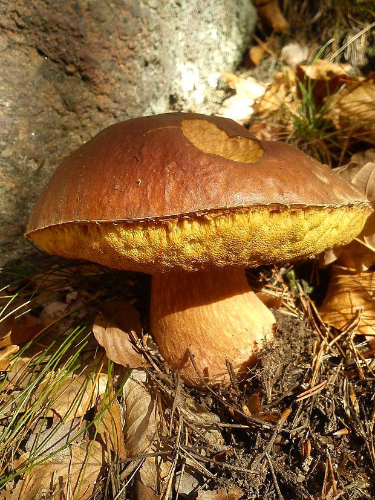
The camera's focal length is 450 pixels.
What's the z-distance of the curled dry leaf at (143, 429) from the camera? No need to be exact. Answer in a sentence.
The depth is 20 centimeters.
Which would the camera see as farther away: the spot at (38, 143) or the dry stick at (225, 402)? Answer in a sentence.
The spot at (38, 143) is farther.
Estimate how far from the lens the mushroom stem at (208, 322) is. No need to be exact. Tell me briefly.
Around 21 centimeters.
Estimate the distance between the camera and the spot at (133, 399). No need to be exact. Answer in a sentence.
I'd say 21 centimeters.
Range to the spot at (119, 305)? No need to be exact. Answer in a sentence.
That's 25 centimeters.
Q: distance between the dry stick at (225, 402) and the mushroom stem at (208, 322)? No need to be exact. Tell me briefly.
4 centimeters
